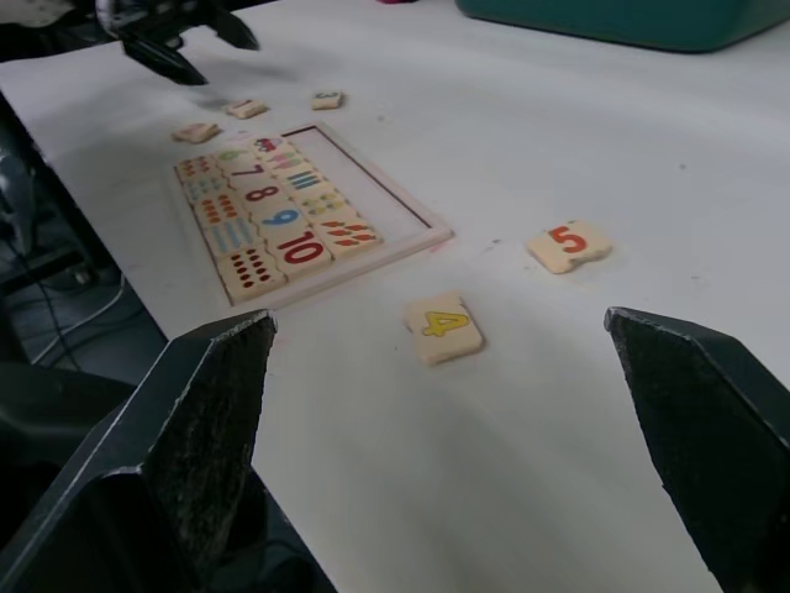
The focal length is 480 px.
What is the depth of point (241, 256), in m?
0.263
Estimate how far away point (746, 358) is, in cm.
7.0
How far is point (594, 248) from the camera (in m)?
0.243
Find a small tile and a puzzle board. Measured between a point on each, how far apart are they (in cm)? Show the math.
Small tile: at (251, 274), depth ≈ 25.0 cm
Puzzle board: at (294, 216), depth ≈ 28.8 cm
Offset in the image plane ≈ 3.9 cm
Depth offset = 28.8 - 25.0 = 3.8 cm
Total distance = √(offset in the image plane² + depth offset²) = √(3.9² + 3.8²) = 5.4 cm
